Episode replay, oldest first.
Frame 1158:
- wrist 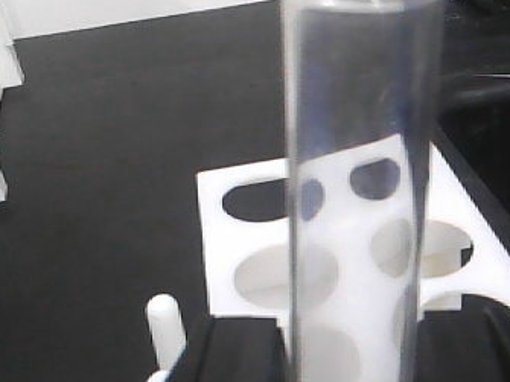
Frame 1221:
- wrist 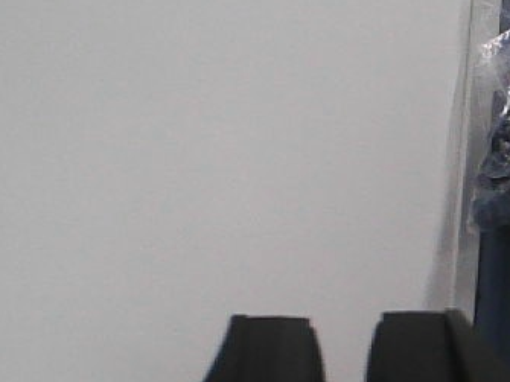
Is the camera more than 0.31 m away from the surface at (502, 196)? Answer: yes
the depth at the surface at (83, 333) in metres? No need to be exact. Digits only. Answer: 0.73
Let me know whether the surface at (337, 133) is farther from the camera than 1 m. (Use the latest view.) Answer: no
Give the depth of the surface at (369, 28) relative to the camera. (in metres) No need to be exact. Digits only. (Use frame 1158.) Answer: 0.09
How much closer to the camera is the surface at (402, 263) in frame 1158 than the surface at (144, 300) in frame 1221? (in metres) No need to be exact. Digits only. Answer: 0.62
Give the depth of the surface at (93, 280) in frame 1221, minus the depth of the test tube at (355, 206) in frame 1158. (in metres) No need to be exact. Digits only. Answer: 0.62
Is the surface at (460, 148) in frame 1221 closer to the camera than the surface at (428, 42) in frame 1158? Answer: no
